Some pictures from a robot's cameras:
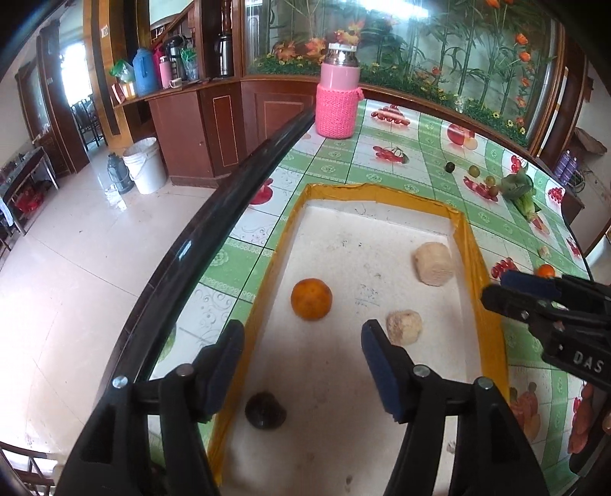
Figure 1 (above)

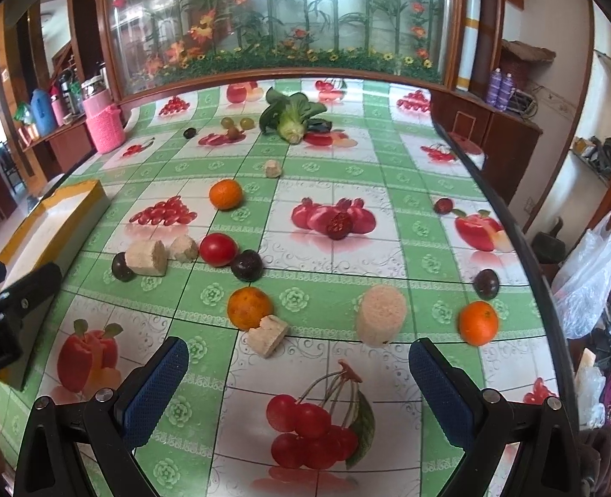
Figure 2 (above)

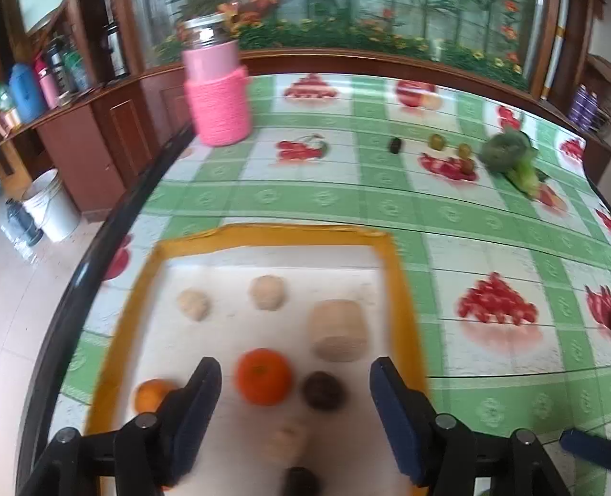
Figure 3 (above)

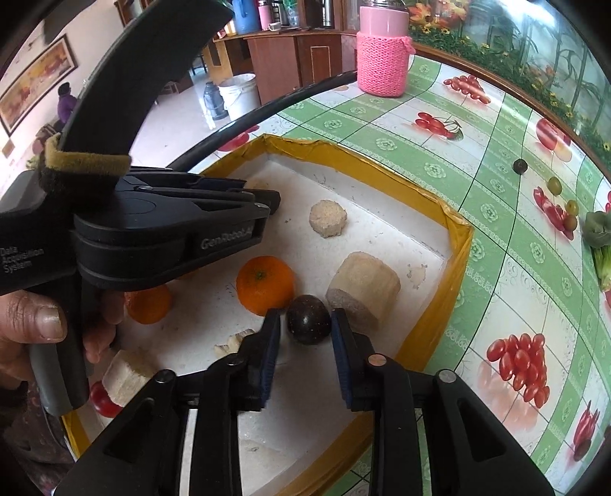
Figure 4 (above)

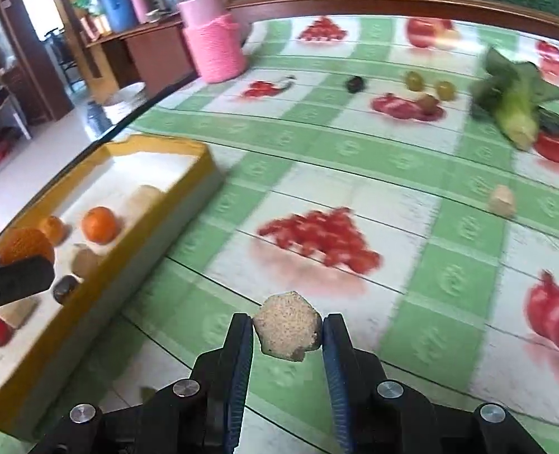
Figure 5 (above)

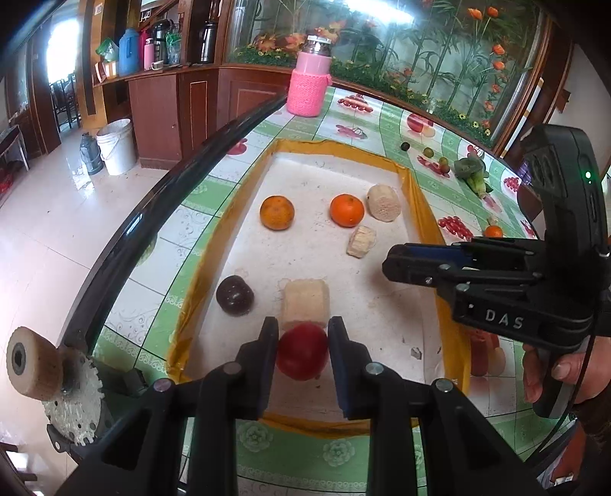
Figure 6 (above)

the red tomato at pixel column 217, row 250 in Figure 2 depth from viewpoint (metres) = 0.213
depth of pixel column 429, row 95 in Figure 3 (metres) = 0.444
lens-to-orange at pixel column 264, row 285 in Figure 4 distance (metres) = 0.125
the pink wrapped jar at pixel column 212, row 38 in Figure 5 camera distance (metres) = 0.449
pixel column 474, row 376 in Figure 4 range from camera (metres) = 0.108
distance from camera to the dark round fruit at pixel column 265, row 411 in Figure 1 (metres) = 0.124
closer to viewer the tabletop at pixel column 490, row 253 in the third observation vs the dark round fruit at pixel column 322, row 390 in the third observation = dark round fruit
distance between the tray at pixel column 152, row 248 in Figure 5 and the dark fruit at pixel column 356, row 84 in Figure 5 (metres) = 0.304
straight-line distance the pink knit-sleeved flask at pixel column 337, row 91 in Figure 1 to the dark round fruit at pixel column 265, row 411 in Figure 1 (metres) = 0.430
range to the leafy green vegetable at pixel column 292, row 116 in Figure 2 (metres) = 0.386
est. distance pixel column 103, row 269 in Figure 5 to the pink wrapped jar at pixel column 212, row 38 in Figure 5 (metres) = 0.390
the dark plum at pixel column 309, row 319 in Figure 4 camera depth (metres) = 0.114
